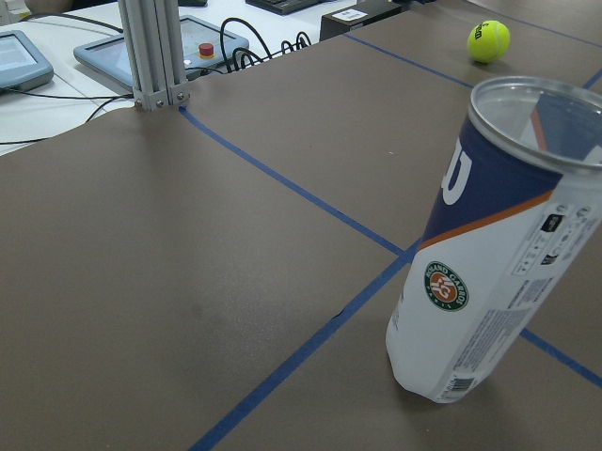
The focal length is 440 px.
Question: Length of the straight line joining pixel (x=414, y=231) and pixel (x=325, y=87), in inches?
Answer: 12.3in

Question: Of the two, pixel (x=306, y=201) and pixel (x=249, y=262), which is closest to the camera?
Answer: Pixel (x=249, y=262)

Question: please estimate depth for pixel (x=27, y=123)
Report lengths in inches.
Answer: 28.1in

Question: Pixel (x=27, y=123) to pixel (x=484, y=296), how far, in inches?
Answer: 29.9in

Question: From the camera, how far is pixel (x=325, y=87), in inches?
Answer: 25.9in

